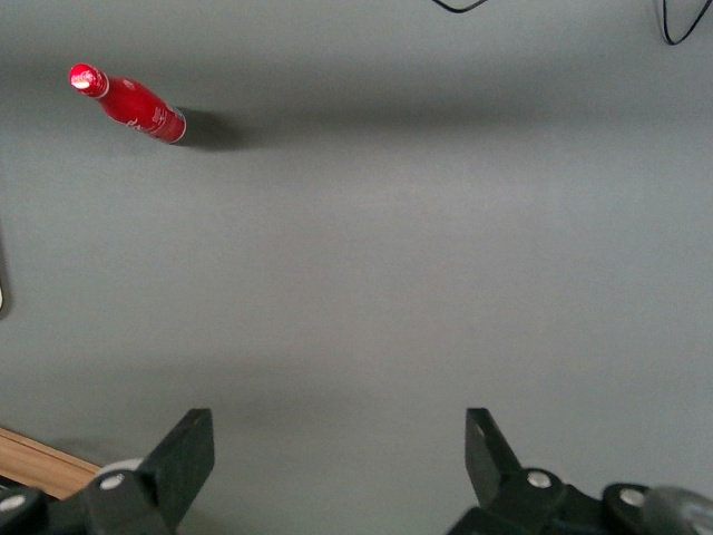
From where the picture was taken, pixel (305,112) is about 0.576 metres away.
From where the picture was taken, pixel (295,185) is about 0.589 metres away.
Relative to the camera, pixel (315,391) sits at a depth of 0.628 metres.
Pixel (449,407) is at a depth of 0.640 metres.
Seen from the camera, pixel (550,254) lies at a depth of 0.613 metres.
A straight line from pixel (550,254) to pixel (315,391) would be 0.381 metres long.
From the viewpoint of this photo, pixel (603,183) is 0.602 metres away.
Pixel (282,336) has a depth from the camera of 0.616 metres.
